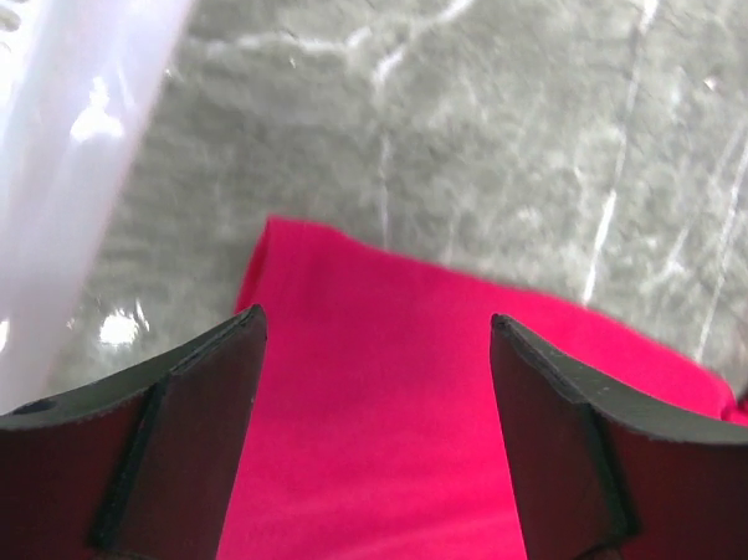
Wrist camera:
> Would a person facing the camera need to reach to their left to get the white basket at (75,138)?
no
> Is the white basket at (75,138) less or more of a hazard to an arm working on the left side of the view than to one on the right?
more
